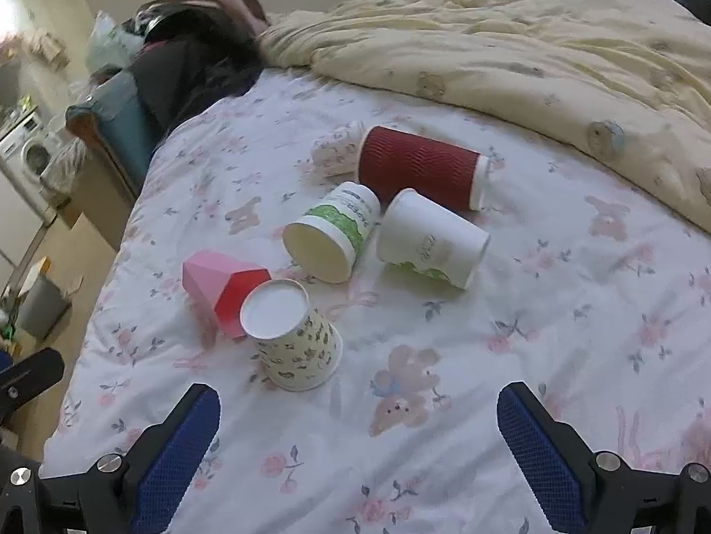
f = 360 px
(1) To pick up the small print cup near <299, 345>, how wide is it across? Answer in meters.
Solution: 0.052 meters wide.
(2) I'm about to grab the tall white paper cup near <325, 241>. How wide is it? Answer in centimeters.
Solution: It's about 5.8 centimeters across.
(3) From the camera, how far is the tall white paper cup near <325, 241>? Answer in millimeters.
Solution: Roughly 301 millimeters from the viewpoint.
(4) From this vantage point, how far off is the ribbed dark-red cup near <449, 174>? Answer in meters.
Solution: 0.328 meters or so.
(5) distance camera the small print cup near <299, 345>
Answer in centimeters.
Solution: Somewhere near 24.6 centimeters.
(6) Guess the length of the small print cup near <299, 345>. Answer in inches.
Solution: My estimate is 3.5 inches.
